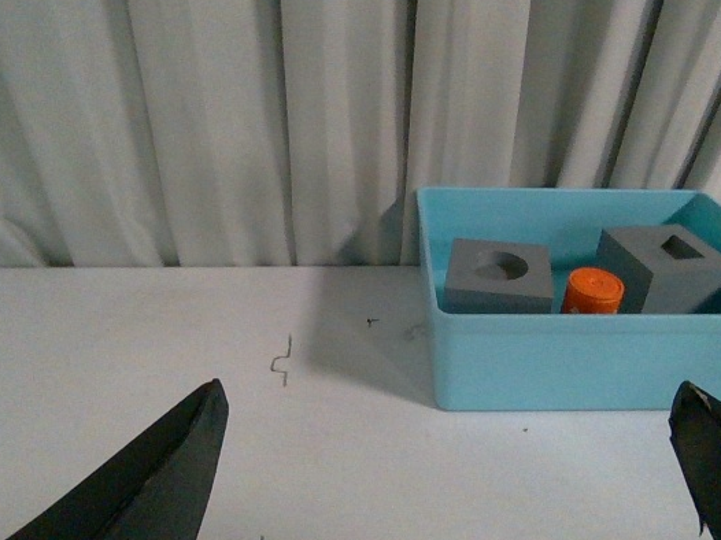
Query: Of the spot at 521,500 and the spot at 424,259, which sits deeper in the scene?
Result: the spot at 424,259
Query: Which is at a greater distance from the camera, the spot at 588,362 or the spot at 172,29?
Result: the spot at 172,29
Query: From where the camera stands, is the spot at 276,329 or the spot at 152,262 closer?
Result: the spot at 276,329
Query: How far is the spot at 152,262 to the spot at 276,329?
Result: about 0.196 m
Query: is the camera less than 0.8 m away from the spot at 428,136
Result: yes
